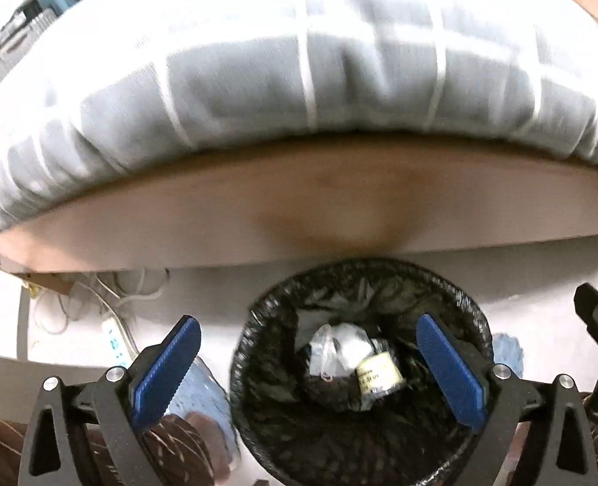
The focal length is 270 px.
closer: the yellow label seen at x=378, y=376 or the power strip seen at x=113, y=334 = yellow label
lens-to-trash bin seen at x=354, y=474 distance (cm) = 22
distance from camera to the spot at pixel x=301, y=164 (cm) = 14
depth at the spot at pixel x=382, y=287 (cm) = 31
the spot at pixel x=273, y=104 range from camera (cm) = 8
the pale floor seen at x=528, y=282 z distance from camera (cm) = 46
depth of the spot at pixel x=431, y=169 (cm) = 14
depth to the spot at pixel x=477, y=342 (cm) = 23
